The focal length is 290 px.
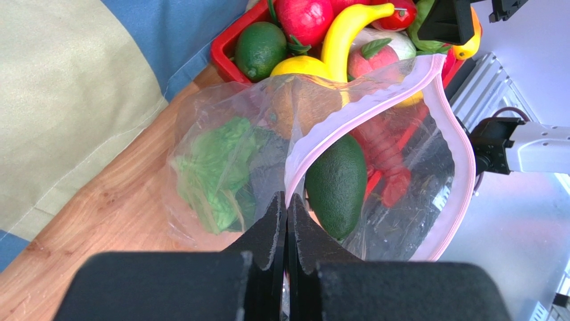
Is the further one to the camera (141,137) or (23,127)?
(141,137)

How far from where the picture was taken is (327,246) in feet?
0.267

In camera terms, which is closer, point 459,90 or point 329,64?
point 329,64

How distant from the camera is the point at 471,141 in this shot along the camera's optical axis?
0.454 m

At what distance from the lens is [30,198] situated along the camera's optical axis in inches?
10.66

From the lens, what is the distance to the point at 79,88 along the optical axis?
0.249 meters

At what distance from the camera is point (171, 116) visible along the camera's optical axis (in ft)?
1.313

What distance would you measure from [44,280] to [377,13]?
1.693 feet

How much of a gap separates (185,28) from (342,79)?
0.190 metres

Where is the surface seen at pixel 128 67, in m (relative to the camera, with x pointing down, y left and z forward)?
(-0.090, 0.151, 0.270)

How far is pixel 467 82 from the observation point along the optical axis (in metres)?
0.635

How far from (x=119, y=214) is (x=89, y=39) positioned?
0.218 metres

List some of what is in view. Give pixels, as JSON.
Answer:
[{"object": "dark green avocado", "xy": [338, 184]}, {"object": "lettuce", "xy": [214, 167]}, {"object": "pinkish zipper", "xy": [361, 110]}]

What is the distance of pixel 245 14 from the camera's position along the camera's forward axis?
14.39 inches

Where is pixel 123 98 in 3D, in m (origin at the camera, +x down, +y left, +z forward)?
(-0.065, 0.166, 0.287)

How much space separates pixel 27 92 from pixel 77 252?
21.0 cm

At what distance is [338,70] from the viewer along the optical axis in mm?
363

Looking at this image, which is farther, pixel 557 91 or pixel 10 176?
pixel 557 91
